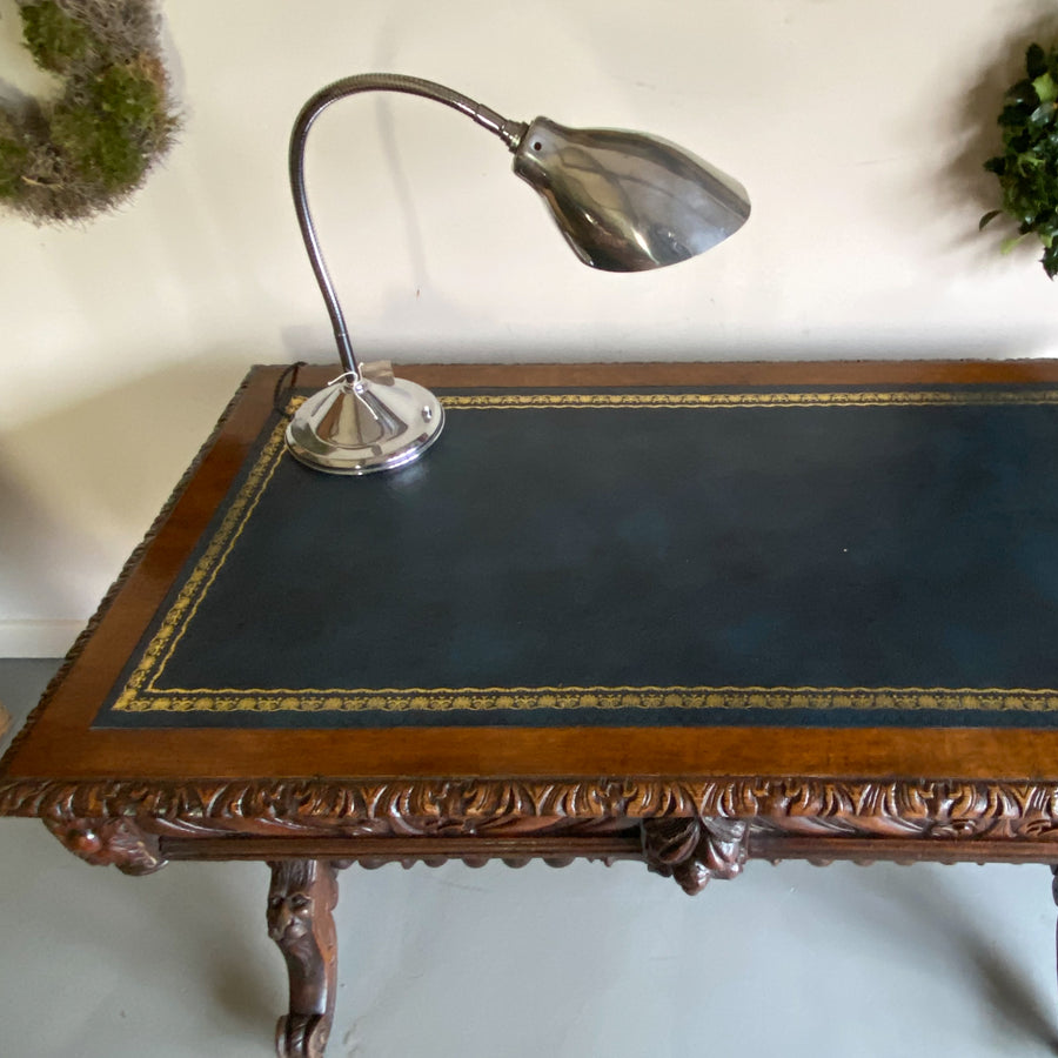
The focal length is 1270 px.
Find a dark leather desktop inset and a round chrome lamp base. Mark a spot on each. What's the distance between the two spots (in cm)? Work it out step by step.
Dark leather desktop inset: at (717, 571), depth: about 133.9 cm
Round chrome lamp base: at (365, 426), depth: about 148.6 cm
Gap across the image: about 44.2 cm
Depth gap = 148.6 - 133.9 = 14.7 cm
Total distance = sqrt(gap across the image^2 + depth gap^2) = sqrt(44.2^2 + 14.7^2) = 46.6 cm
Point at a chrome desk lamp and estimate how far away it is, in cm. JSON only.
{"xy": [590, 213], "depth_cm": 120.2}
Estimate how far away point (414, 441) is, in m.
1.489
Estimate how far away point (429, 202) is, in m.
1.555
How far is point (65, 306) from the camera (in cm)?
166.7
